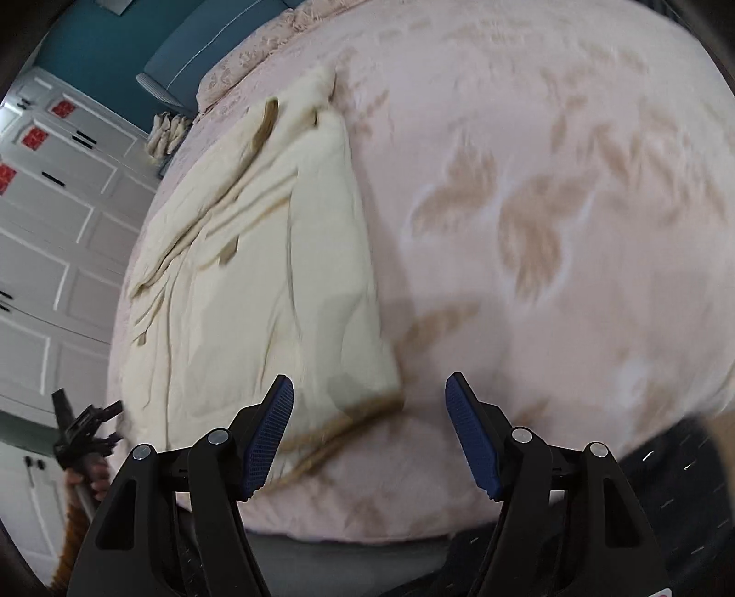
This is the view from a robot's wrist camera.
Quick check: how far is pixel (549, 448) from pixel (259, 89)? In cm, please. Answer in JSON. -> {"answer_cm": 92.4}
between pixel (571, 448) and pixel (289, 541) which is further from camera
Answer in JSON. -> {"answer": "pixel (289, 541)"}
Need the closer of pixel (259, 89) and pixel (511, 102) to the camera. Answer in JSON. -> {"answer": "pixel (511, 102)"}
Is it pixel (461, 435) or pixel (452, 204) that's farther from the camera? Answer in JSON. -> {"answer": "pixel (452, 204)"}
What's the spatial distance between pixel (289, 541) and pixel (461, 435)? In cm, please. Answer in JSON. -> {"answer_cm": 16.8}
